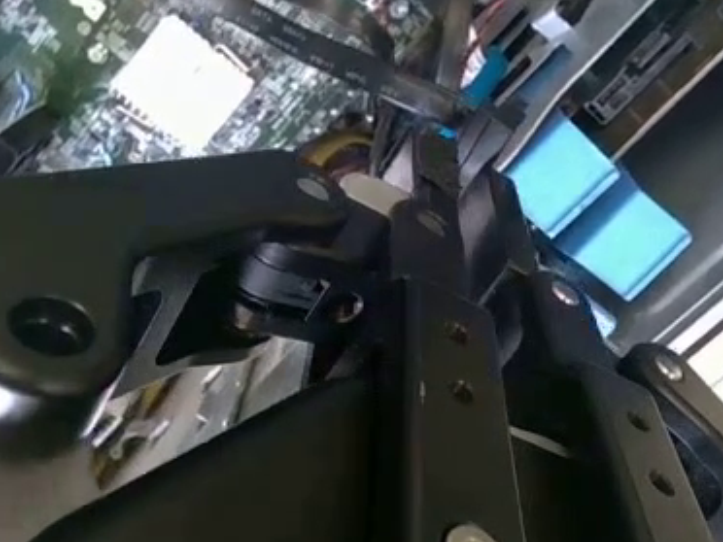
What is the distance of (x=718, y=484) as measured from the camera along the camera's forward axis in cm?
10.0

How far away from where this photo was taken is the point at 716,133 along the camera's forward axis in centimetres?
25.4

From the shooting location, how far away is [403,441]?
74 mm

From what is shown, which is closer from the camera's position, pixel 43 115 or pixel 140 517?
pixel 140 517

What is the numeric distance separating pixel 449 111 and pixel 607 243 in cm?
7.3

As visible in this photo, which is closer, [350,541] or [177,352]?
[350,541]

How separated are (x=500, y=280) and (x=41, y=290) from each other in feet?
0.240

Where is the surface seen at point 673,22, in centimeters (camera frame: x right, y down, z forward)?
(7.8, -6.2, 18.2)

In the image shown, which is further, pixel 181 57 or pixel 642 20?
pixel 181 57

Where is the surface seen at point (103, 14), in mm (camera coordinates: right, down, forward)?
(-105, -105, 316)

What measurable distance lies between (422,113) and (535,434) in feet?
0.259

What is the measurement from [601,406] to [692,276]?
14.7 cm

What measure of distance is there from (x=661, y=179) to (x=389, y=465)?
8.73 inches

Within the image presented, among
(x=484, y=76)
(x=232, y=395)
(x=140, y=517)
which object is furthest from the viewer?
(x=232, y=395)

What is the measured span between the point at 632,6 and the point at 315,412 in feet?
0.525

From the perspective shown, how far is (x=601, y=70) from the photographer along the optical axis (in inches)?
7.73

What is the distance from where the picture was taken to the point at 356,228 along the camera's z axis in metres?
0.114

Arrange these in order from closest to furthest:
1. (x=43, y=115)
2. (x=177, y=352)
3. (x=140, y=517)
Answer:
(x=140, y=517)
(x=177, y=352)
(x=43, y=115)

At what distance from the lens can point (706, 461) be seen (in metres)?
0.102

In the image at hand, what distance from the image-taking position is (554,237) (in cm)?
21.7

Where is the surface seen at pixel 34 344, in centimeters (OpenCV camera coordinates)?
(-2.9, 0.7, 7.2)

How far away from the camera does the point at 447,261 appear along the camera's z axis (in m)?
0.111

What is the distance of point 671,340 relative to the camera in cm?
20.7
